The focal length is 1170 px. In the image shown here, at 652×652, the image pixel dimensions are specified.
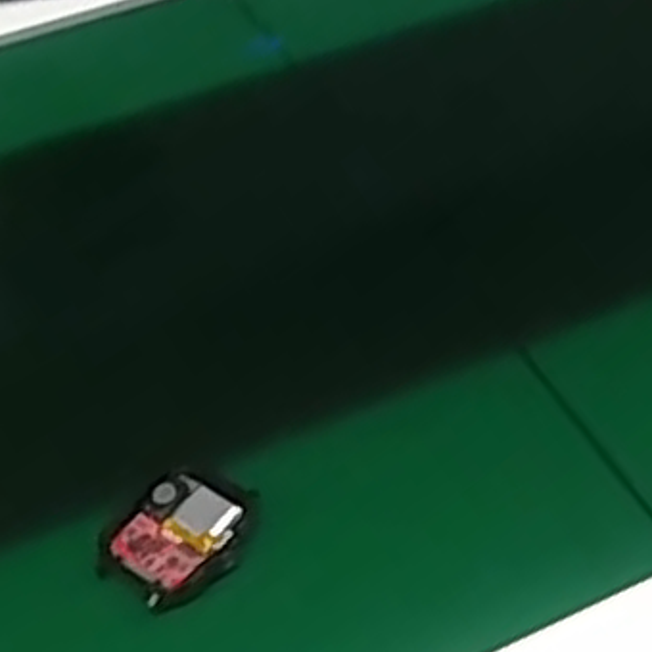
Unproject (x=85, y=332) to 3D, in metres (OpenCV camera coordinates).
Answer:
(-0.153, 0.004, 0.754)

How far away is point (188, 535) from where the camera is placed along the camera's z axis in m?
0.37

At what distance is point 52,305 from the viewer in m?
0.75

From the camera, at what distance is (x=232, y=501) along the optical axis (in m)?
0.38

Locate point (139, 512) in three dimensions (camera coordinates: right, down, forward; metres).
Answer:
(-0.059, 0.059, 0.377)

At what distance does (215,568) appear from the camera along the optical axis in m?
0.36

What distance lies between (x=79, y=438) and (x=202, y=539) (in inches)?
16.07

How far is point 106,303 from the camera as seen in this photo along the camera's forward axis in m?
0.76

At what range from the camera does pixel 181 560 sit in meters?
0.36

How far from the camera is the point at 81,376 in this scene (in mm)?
757

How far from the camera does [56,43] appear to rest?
2.053 ft

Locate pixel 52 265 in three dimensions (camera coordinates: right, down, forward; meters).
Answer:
(-0.172, -0.038, 0.742)

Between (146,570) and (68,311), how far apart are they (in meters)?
0.41

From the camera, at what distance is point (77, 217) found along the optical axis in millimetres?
753

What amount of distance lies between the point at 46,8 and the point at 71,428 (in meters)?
0.27
